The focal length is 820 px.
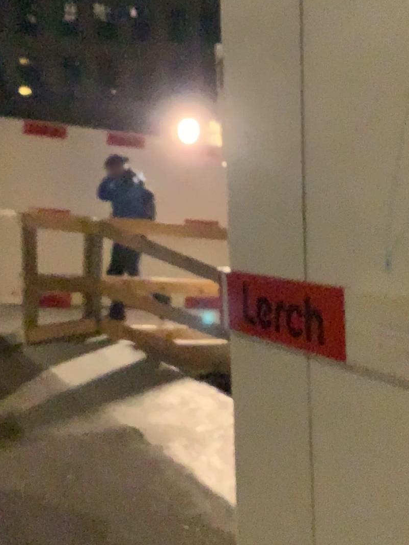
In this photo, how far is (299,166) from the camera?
40.3 inches

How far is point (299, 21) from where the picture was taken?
980mm

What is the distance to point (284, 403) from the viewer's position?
113cm

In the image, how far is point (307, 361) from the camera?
1068 mm

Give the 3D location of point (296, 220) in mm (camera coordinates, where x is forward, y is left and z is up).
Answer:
(1042, -116, 67)

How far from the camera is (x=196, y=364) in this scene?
104 centimetres

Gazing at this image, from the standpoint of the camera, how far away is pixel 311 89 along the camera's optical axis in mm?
997

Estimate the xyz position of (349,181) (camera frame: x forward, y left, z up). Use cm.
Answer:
(102, -18, 11)

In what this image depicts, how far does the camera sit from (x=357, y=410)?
1.01m

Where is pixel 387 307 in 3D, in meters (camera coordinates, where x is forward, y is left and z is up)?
(1.03, -0.23, -0.04)

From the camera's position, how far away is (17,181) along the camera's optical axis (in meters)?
0.99

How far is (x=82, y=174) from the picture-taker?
3.33 feet
